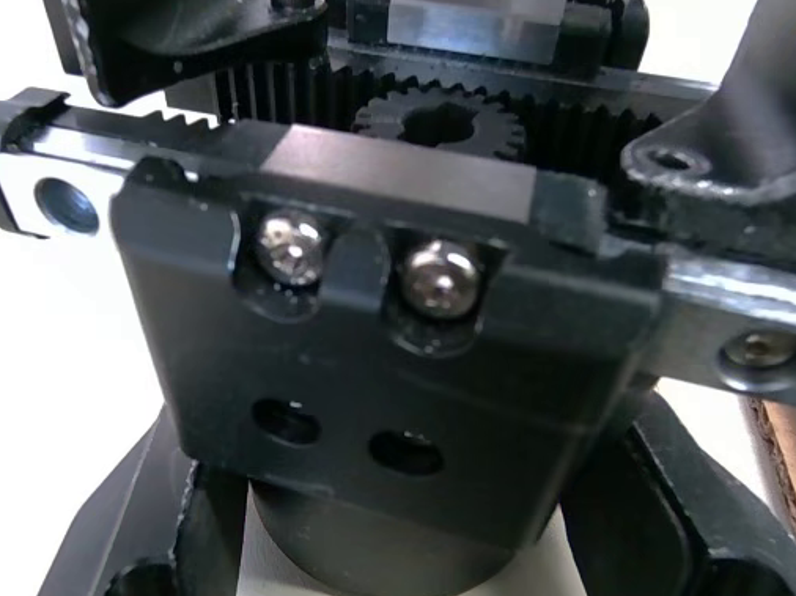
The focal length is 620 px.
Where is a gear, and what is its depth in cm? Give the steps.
Location: (436, 118)
Edges: (367, 105), (524, 133)
Size in the image = √((524 - 367)² + (133 - 105)²) = 159 px
Actual size ≈ 1.5 cm
Distance = focal length · actual size / size in the image = 620 · 1.5 / 159 = 5.8 cm
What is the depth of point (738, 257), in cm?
4.9
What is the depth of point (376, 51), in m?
0.070
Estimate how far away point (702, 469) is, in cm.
6.3
